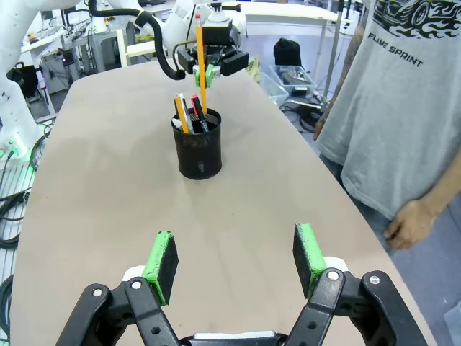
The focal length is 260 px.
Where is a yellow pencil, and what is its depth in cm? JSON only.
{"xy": [202, 79], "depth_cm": 37.9}
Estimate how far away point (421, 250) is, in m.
1.317
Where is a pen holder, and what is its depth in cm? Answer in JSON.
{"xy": [199, 149], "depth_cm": 40.5}
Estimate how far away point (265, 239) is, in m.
0.369
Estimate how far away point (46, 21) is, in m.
1.848
